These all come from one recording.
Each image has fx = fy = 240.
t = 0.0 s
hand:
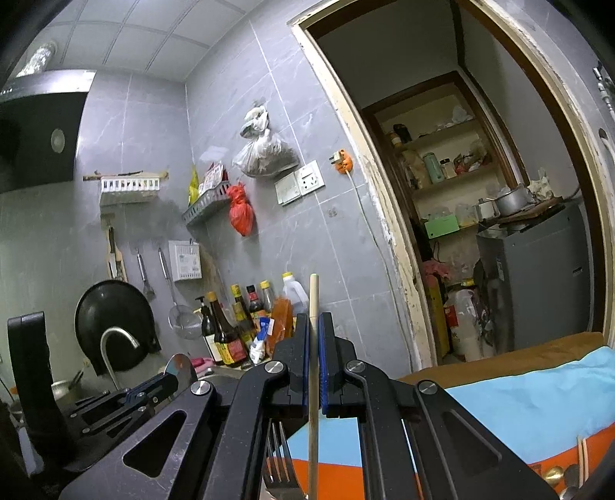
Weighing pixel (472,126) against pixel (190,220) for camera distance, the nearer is pixel (190,220).
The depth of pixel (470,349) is 1.23 m.
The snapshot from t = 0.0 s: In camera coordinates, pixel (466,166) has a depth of 1.43 m.
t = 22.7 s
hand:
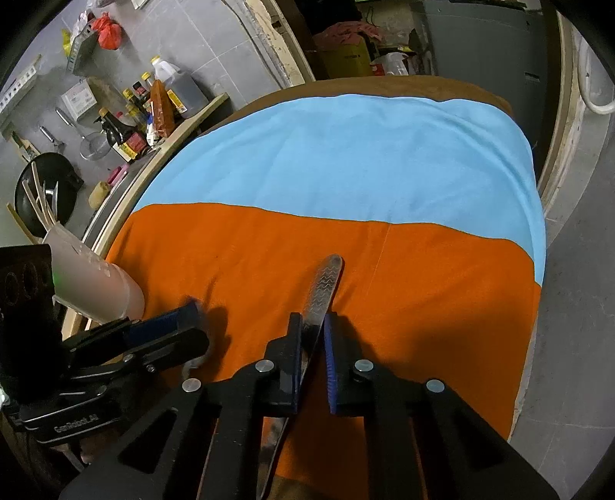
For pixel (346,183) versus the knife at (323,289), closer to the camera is the knife at (323,289).
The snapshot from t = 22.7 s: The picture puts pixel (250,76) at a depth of 0.49 m.
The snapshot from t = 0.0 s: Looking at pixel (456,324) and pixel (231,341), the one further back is pixel (456,324).
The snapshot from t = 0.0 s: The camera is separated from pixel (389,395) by 0.06 m.
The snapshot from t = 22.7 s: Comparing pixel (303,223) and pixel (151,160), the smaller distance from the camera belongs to pixel (303,223).
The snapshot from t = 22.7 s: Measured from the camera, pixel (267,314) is 0.14 m away.
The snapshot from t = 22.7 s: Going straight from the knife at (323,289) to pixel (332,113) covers 0.17 m.
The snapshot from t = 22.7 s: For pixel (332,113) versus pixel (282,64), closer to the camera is pixel (332,113).
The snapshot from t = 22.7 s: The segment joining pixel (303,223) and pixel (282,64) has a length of 0.55 m.
